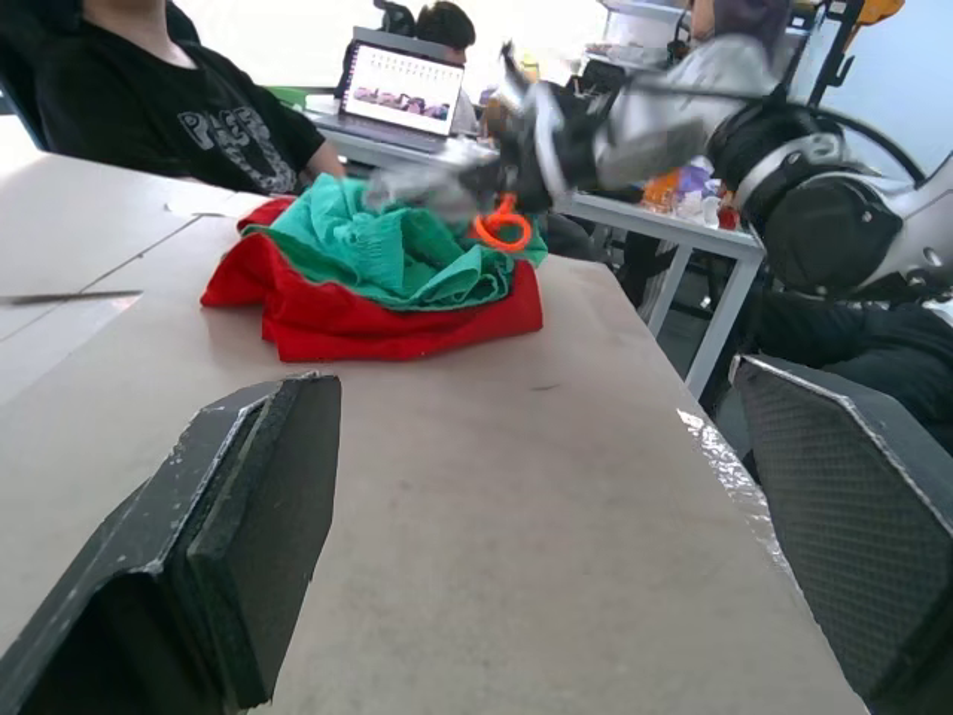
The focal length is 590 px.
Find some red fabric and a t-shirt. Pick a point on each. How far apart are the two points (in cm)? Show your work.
Red fabric: at (316, 321), depth ≈ 33.9 cm
T-shirt: at (116, 105), depth ≈ 80.6 cm
Offset in the image plane ≈ 52.5 cm
Depth offset = 80.6 − 33.9 = 46.7 cm
Distance = √(offset in the image plane² + depth offset²) = √(52.5² + 46.7²) = 70.3 cm
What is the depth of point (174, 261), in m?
0.415
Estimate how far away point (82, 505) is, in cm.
20.9
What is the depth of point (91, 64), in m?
0.801
